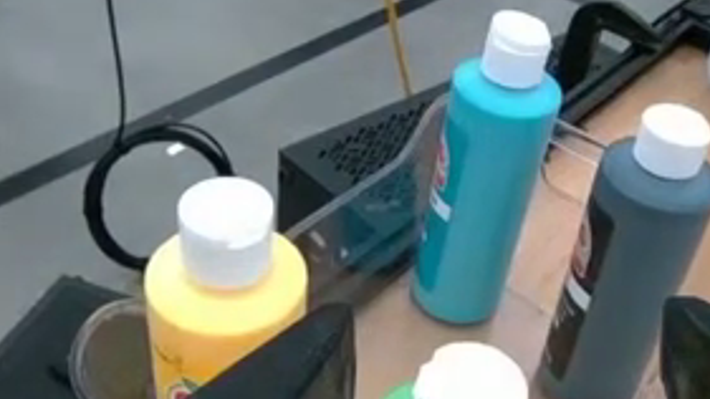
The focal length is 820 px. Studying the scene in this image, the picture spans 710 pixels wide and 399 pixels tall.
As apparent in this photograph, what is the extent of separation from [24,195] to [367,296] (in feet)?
4.912

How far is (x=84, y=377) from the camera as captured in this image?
27.0cm

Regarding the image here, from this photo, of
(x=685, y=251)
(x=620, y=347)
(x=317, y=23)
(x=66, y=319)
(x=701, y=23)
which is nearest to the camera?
(x=685, y=251)

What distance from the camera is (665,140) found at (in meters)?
0.302

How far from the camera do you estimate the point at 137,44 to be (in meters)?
2.282

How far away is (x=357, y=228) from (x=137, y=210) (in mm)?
1368

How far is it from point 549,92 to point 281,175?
683mm

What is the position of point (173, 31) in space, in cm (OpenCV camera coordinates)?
(-50.7, -47.4, 234.6)

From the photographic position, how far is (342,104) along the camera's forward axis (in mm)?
2136

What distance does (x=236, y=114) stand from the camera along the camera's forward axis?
80.96 inches

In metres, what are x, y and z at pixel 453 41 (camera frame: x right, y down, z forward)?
(0.300, -0.476, 2.443)

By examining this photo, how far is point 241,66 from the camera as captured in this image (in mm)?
2237

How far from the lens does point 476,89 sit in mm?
353

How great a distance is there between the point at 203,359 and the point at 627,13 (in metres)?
0.525

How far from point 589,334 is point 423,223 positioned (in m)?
0.104

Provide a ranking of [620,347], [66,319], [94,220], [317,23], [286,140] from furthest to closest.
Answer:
[317,23], [286,140], [94,220], [66,319], [620,347]

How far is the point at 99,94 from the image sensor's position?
207.5 centimetres

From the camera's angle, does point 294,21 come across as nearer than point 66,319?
No

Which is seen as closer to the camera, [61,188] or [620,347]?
[620,347]

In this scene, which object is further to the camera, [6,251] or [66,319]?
[6,251]

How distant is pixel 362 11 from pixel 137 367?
2.347 meters

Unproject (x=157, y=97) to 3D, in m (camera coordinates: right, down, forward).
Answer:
(-0.487, -0.256, 2.086)

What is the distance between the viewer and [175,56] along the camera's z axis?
2242 mm
